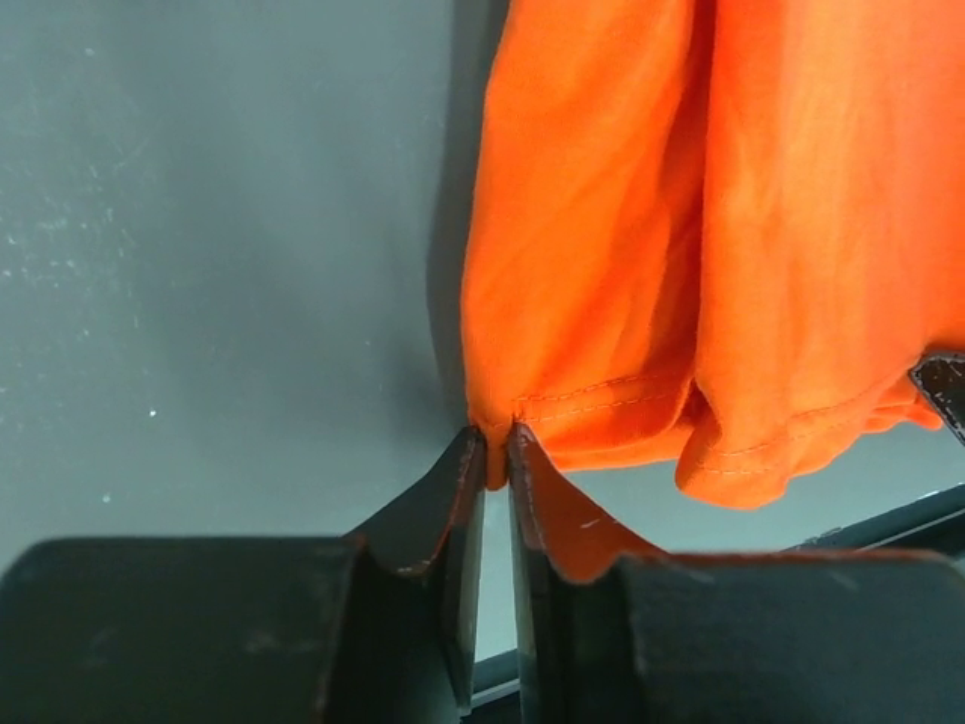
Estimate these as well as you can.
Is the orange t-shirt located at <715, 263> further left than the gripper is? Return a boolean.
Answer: false
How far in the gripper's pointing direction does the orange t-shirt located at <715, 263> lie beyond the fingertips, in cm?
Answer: 1.2 centimetres
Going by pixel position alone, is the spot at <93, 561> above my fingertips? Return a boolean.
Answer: false
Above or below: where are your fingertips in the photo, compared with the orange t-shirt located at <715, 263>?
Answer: below
